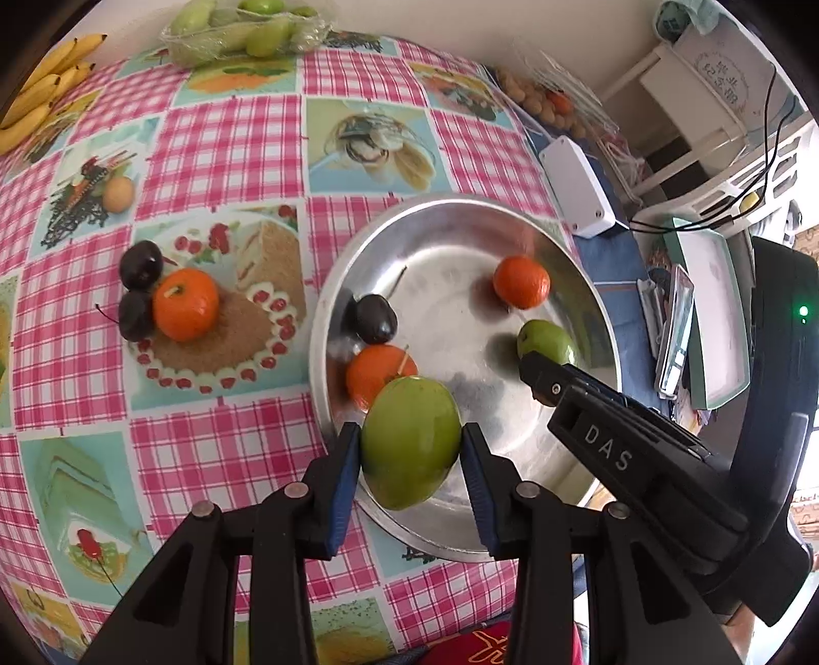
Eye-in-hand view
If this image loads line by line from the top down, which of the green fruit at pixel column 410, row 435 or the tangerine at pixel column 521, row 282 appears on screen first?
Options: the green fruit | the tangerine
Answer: the tangerine
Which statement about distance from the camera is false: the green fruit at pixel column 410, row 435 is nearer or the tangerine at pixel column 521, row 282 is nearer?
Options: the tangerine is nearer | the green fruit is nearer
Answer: the tangerine is nearer
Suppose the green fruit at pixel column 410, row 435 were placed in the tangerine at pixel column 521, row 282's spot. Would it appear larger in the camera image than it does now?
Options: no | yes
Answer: no
